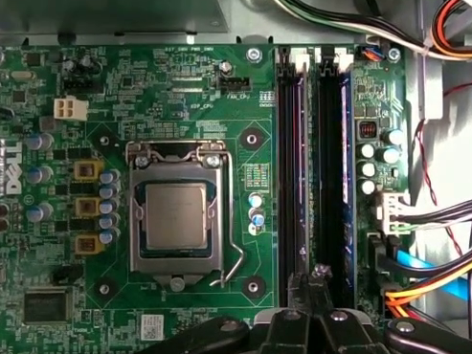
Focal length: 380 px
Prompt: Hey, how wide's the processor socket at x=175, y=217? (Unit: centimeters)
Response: About 3.0cm, judging by the image.

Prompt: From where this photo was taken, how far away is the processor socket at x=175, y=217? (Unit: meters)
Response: Somewhere near 0.187m.

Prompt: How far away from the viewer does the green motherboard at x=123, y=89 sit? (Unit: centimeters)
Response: Close to 19.4cm.

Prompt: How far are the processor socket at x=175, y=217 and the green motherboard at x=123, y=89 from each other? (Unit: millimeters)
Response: That's roughly 71mm.

